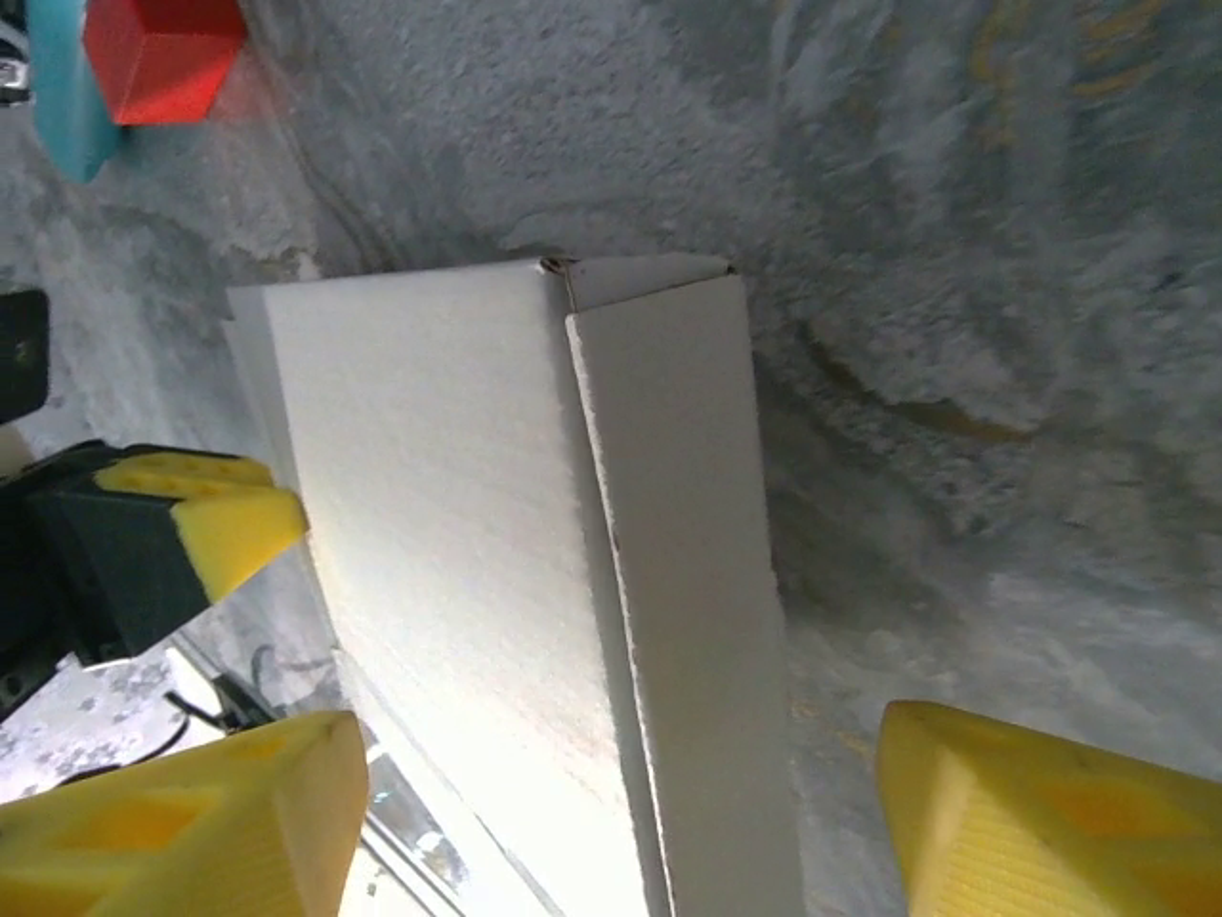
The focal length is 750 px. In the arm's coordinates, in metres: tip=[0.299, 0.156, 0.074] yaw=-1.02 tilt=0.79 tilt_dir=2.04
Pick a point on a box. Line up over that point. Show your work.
Box: at (520, 444)
Spot straight below the gripper: (644, 725)
Gap right in the picture ≈ -0.020 m
Gap up in the picture ≈ 0.035 m
Picture right, in the arm's axes = (cos(yaw), sin(yaw)) = (cos(-1.02), sin(-1.02)) = (0.523, -0.852)
Picture up, in the arm's axes = (-sin(yaw), cos(yaw)) = (0.852, 0.523)
Move = gap right · picture right + gap up · picture up = -0.020 · (0.523, -0.852) + 0.035 · (0.852, 0.523) = (0.019, 0.035) m
Goal = tip + move = (0.299, 0.156) + (0.019, 0.035) = (0.318, 0.191) m
Length of the move = √(0.019² + 0.035²) = 0.040 m
Lined up already (within 0.02 m)? 0.040 ≥ 0.02, so no
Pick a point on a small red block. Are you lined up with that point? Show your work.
Small red block: at (163, 56)
Spot straight below the gripper: (644, 725)
Gap right in the picture ≈ -0.224 m
Gap up in the picture ≈ 0.100 m
Picture right, in the arm's axes = (cos(yaw), sin(yaw)) = (cos(-1.02), sin(-1.02)) = (0.523, -0.852)
Picture up, in the arm's axes = (-sin(yaw), cos(yaw)) = (0.852, 0.523)
Move = gap right · picture right + gap up · picture up = -0.224 · (0.523, -0.852) + 0.100 · (0.852, 0.523) = (-0.032, 0.243) m
Goal = tip + move = (0.299, 0.156) + (-0.032, 0.243) = (0.267, 0.399) m
Length of the move = √((-0.032)² + 0.243²) = 0.245 m
Lined up (within 0.02 m)? 0.245 ≥ 0.02, so no
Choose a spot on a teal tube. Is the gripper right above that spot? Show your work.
Teal tube: at (79, 132)
Spot straight below the gripper: (644, 725)
Gap right in the picture ≈ -0.350 m
Gap up in the picture ≈ 0.084 m
Picture right, in the arm's axes = (cos(yaw), sin(yaw)) = (cos(-1.02), sin(-1.02)) = (0.523, -0.852)
Picture up, in the arm's axes = (-sin(yaw), cos(yaw)) = (0.852, 0.523)
Move = gap right · picture right + gap up · picture up = -0.350 · (0.523, -0.852) + 0.084 · (0.852, 0.523) = (-0.111, 0.342) m
Goal = tip + move = (0.299, 0.156) + (-0.111, 0.342) = (0.188, 0.498) m
Length of the move = √((-0.111)² + 0.342²) = 0.360 m
Lined up (within 0.02 m)? 0.360 ≥ 0.02, so no
